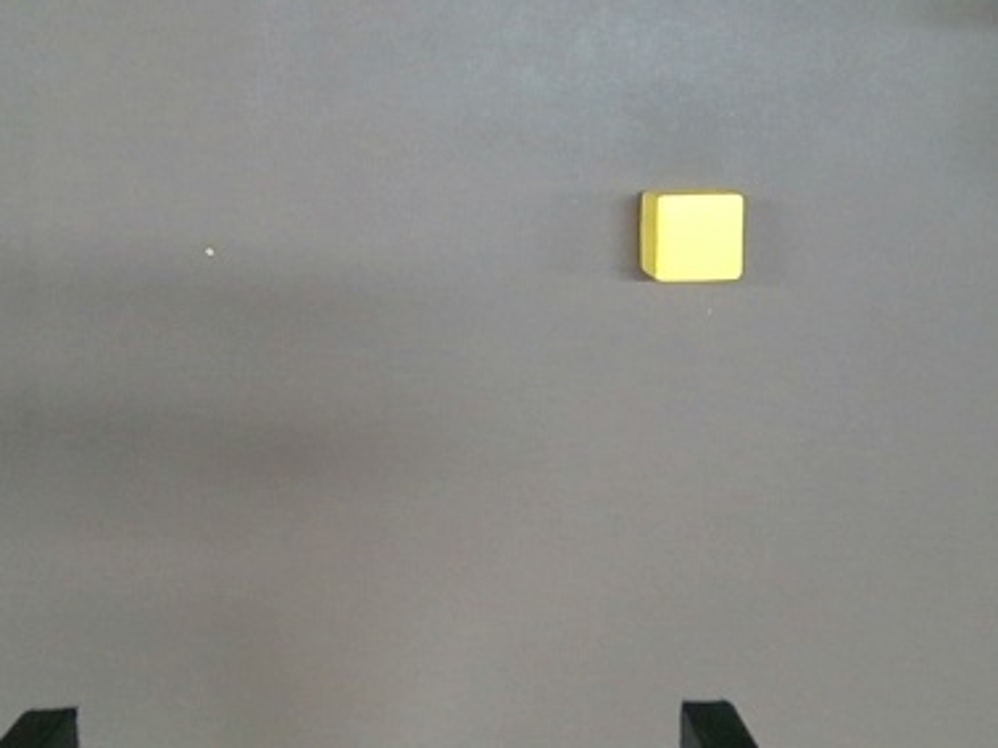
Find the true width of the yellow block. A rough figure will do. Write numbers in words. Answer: six centimetres
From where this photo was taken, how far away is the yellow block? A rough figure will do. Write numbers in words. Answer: fifty-nine centimetres
